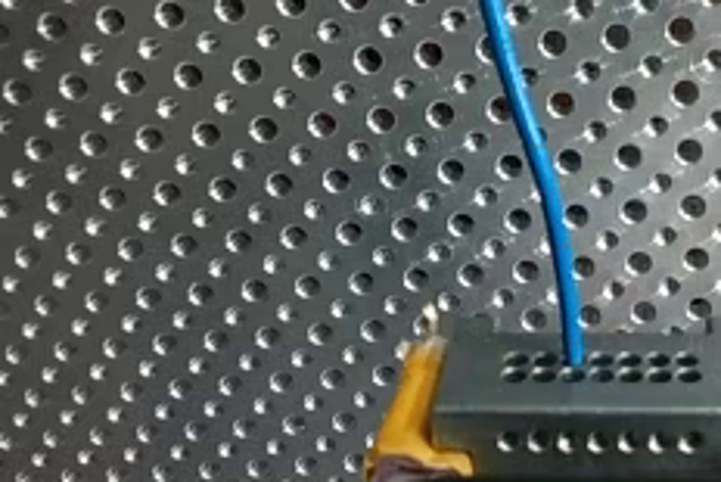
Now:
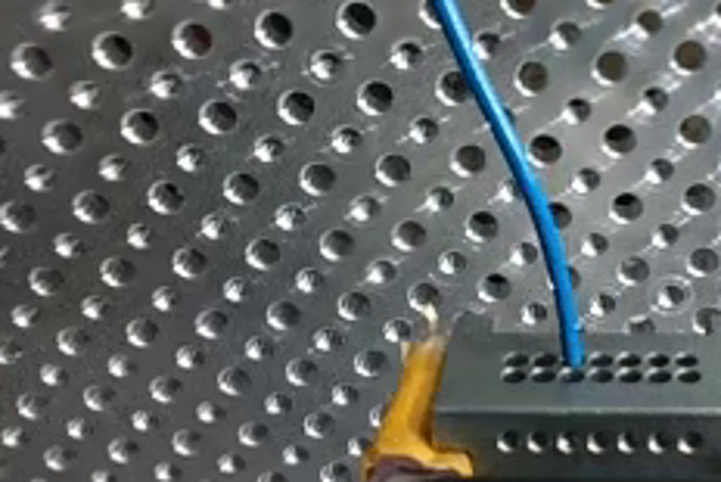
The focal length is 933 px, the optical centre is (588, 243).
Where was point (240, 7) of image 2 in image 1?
[496, 205]
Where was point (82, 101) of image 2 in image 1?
[378, 259]
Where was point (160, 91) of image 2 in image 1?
[432, 256]
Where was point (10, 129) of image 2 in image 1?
[327, 276]
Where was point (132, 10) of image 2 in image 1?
[421, 203]
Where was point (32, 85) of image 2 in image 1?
[347, 248]
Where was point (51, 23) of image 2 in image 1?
[365, 208]
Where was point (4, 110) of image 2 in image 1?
[324, 263]
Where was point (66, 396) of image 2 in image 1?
[332, 459]
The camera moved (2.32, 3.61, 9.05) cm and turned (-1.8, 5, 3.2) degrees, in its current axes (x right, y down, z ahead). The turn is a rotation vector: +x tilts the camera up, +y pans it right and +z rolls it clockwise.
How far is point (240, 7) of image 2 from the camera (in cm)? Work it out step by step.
Match in image 1: (496, 205)
Lens distortion: small
Without the rotation = (496, 205) rotated by (1.8, -5, -3.2) degrees = (410, 182)
Parallax in y = 182 − 7 = 175 px
Pixels from centre = 182 − 243 = -61 px
Depth = (focal length × move down − pixels from centre × move ahead) / parallax = (933 × 3.61 − (-61) × 9.05) / 175 = (3368.13 − (-552.05)) / 175 = 3920.18 / 175 = 22.4 cm
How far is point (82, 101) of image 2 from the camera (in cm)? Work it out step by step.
Match in image 1: (378, 259)
Lens distortion: small
Without the rotation = (378, 259) rotated by (1.8, -5, -3.2) degrees = (291, 244)
Parallax in x = 291 − 82 = 209 px
Pixels from centre = 291 − 588 = -297 px
Depth = (focal length × move right − pixels from centre × move ahead) / parallax = (933 × 2.32 − (-297) × 9.05) / 209 = (2164.56 − (-2687.85)) / 209 = 4852.41 / 209 = 23.2 cm
